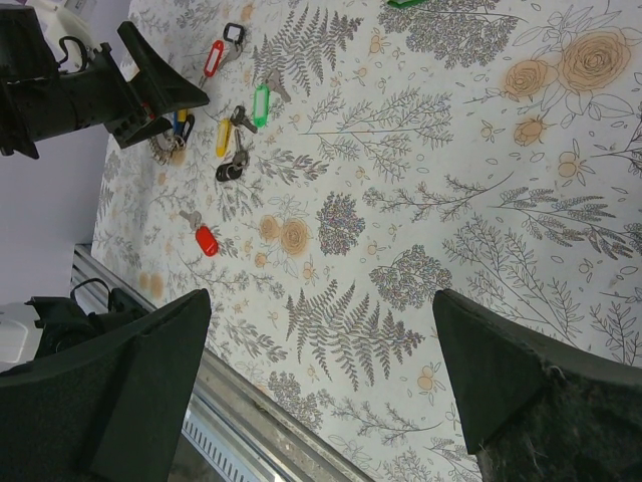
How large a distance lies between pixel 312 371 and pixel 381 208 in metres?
0.18

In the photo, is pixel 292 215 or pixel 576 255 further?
pixel 292 215

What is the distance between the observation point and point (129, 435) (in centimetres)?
8.8

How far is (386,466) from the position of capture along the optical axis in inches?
13.50

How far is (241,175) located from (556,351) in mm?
432

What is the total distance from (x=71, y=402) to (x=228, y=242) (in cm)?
42.7

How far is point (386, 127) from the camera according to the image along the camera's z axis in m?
0.35

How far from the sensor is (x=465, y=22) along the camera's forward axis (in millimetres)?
309

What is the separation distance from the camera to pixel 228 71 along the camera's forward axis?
0.50 meters

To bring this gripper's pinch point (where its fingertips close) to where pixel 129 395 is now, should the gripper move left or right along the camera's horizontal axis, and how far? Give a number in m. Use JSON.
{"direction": "left", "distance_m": 0.043}

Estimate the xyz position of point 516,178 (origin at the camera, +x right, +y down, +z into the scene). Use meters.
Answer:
(0.139, -0.049, 0.284)

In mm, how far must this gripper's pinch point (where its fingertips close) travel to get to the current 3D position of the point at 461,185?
203

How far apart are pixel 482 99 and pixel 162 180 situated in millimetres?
467

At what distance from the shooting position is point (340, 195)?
15.02 inches

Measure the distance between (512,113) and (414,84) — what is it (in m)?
0.09

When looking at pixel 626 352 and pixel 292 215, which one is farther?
pixel 292 215

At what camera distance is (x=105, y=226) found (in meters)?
0.71

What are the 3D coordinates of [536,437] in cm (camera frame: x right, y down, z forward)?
(4.3, 3.9, 7.8)

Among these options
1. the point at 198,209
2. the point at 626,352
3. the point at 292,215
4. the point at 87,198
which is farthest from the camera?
the point at 87,198

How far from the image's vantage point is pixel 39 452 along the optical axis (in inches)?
2.49

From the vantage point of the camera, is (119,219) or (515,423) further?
(119,219)

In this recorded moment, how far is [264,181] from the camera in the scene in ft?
1.47

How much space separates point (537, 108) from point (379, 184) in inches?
5.31

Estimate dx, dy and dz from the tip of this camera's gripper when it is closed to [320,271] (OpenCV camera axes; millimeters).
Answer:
(-3, 7, 245)

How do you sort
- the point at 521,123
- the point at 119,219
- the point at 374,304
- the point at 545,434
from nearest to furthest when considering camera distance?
1. the point at 545,434
2. the point at 521,123
3. the point at 374,304
4. the point at 119,219

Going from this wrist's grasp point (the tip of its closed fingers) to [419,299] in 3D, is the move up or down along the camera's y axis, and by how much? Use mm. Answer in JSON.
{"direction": "down", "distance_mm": 27}

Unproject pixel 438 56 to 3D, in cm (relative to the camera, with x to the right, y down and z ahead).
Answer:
(9.4, -15.6, 32.2)
